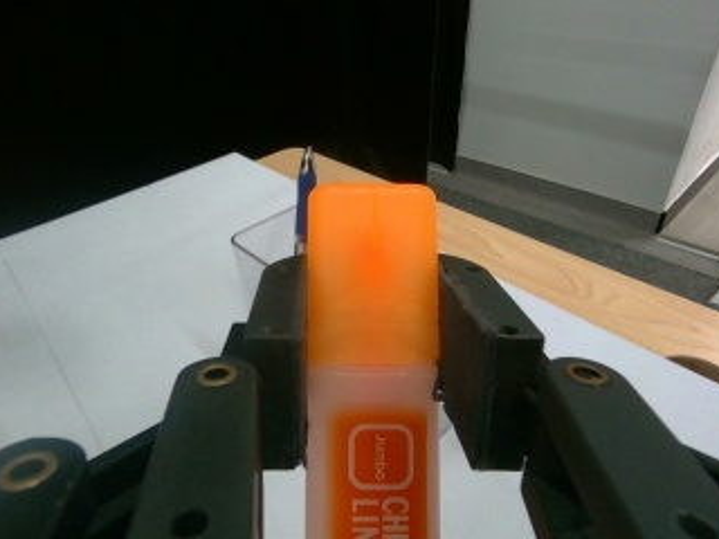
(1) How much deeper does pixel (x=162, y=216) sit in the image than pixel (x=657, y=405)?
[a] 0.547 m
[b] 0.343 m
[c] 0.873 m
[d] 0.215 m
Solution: [d]
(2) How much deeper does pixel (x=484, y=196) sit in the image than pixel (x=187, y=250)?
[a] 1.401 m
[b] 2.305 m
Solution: [a]
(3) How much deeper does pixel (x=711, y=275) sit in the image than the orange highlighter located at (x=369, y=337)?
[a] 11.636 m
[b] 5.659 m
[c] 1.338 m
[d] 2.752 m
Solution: [c]
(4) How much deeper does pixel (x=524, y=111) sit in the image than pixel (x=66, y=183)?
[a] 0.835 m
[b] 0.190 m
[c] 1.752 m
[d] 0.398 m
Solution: [a]
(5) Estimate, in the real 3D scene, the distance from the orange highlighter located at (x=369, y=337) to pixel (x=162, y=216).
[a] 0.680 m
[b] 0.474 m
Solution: [b]
